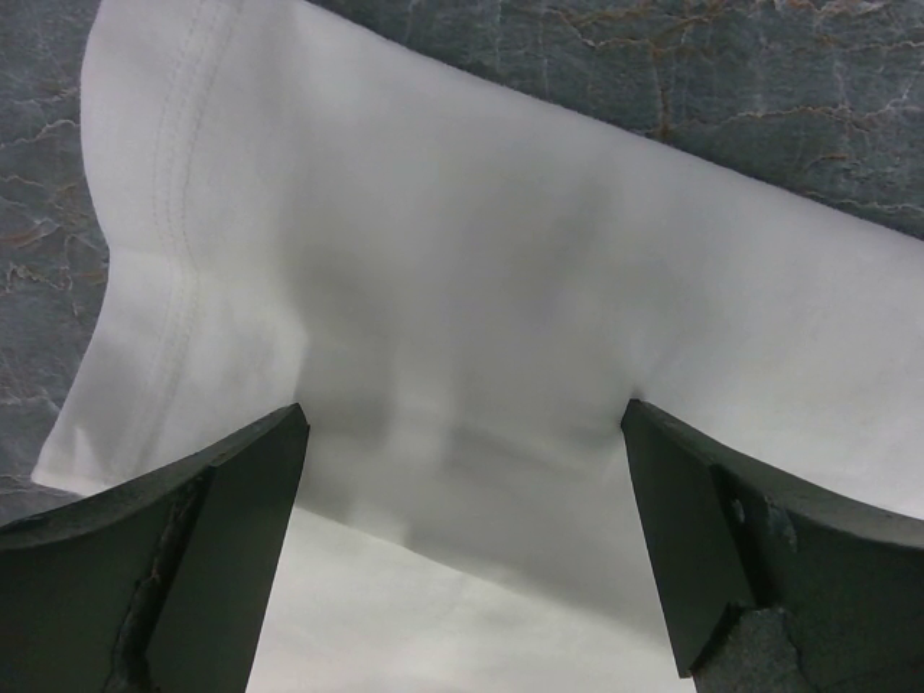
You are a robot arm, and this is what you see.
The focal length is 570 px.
tcp to the white cloth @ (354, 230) along the approach axis, how far
Tell me briefly. Around 2.9 centimeters forward.
How far does the white cloth sit to either side of the jaws? Tell me briefly. About 2.6 centimeters left, I think.
